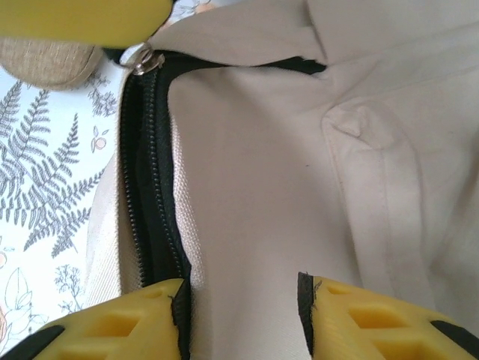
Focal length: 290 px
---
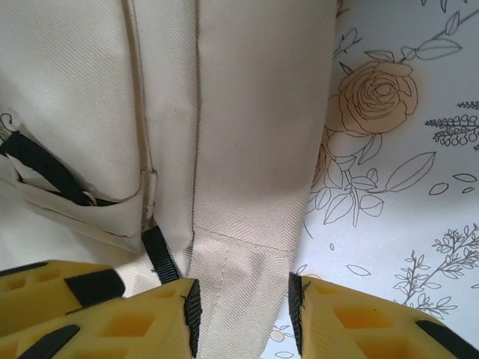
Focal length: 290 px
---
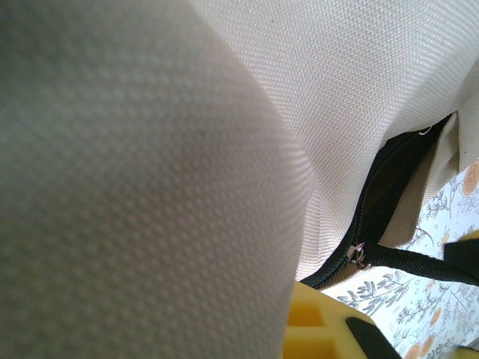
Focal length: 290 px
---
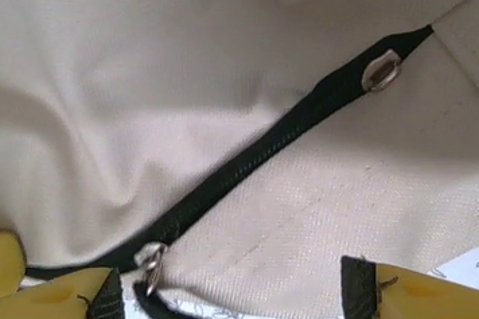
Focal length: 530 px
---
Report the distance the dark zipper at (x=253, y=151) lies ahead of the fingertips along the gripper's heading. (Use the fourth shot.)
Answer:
0.049 m
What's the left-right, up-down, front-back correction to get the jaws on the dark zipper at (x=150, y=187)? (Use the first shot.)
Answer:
0.031 m to the left; 0.029 m up; 0.016 m forward
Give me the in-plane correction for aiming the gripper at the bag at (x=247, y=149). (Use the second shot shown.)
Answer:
0.001 m to the right; 0.034 m up
